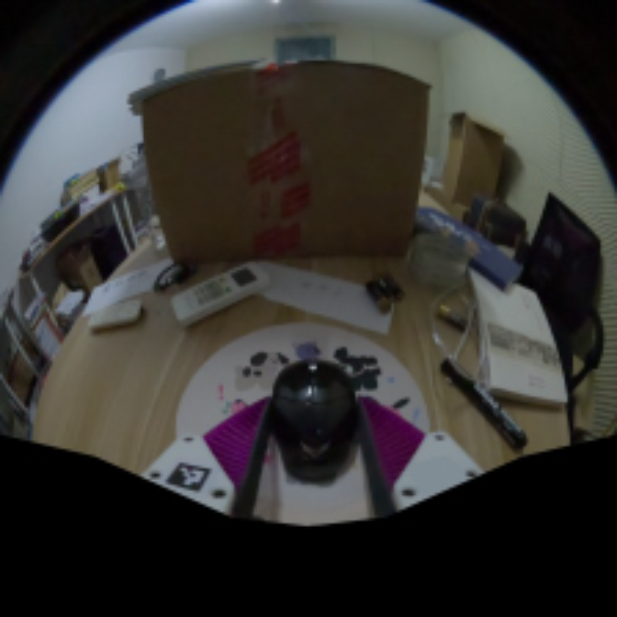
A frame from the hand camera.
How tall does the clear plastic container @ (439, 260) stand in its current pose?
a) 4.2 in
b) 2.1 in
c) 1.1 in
b) 2.1 in
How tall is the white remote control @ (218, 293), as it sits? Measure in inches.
0.8 in
